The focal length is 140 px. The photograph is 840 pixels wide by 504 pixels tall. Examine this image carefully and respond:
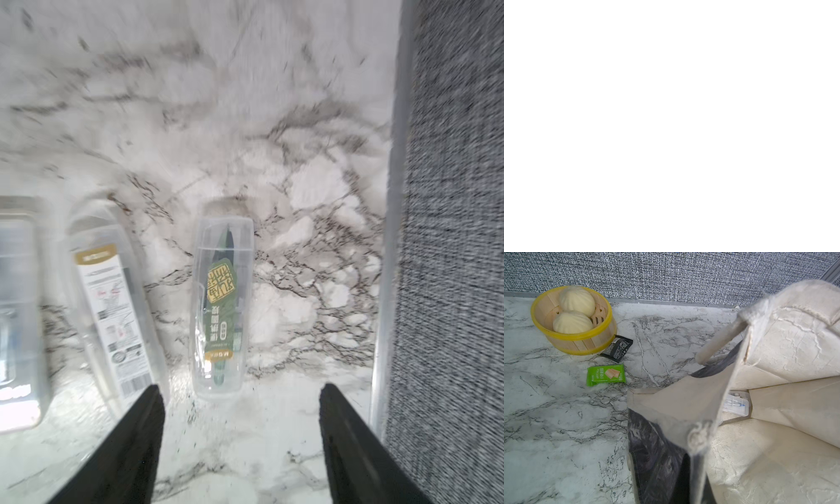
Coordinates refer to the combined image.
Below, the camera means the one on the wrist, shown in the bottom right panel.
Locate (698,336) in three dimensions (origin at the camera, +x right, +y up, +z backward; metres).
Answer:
(0.091, 0.131, -0.471)

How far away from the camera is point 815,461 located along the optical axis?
201mm

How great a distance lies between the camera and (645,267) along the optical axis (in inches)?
17.91

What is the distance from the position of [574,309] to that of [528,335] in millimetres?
133

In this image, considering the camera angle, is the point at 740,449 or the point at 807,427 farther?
the point at 740,449

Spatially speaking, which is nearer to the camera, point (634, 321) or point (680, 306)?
point (634, 321)

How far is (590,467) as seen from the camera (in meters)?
0.29

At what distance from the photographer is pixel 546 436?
30.3cm

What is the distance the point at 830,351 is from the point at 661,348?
1.189 ft

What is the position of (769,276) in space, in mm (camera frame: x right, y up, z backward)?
(397, 387, -532)

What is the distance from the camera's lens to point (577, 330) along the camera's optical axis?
343 mm

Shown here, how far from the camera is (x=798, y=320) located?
11.3cm

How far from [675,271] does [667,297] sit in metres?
0.08

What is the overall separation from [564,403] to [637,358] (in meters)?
0.19

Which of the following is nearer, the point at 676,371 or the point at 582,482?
the point at 582,482

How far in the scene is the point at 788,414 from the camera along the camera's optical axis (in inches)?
9.27

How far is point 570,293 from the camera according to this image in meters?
0.37
